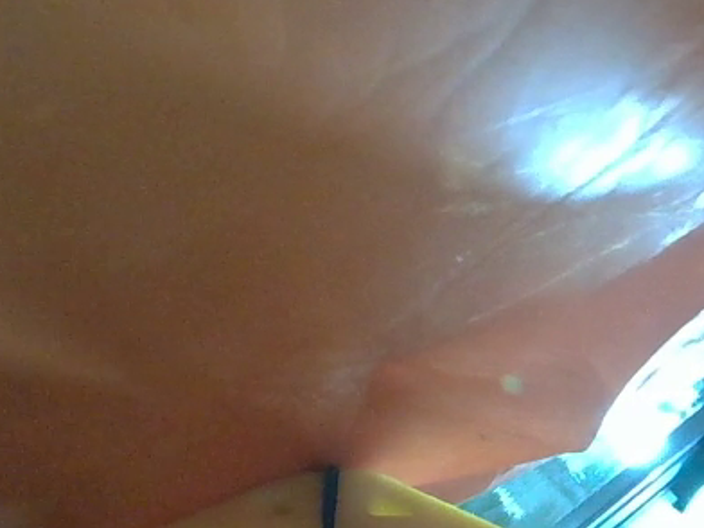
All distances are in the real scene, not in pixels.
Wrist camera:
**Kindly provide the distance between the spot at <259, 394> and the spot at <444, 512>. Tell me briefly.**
Roughly 27 millimetres.

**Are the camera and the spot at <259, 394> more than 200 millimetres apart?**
No.

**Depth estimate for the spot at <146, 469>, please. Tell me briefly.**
Depth: 87 millimetres.

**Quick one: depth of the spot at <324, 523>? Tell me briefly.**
It's roughly 75 millimetres from the lens.

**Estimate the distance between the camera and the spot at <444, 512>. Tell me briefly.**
It's 78 millimetres away.

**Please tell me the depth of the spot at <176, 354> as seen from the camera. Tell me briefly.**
Its depth is about 76 millimetres.

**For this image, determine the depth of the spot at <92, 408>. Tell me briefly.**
The spot at <92, 408> sits about 75 millimetres away.

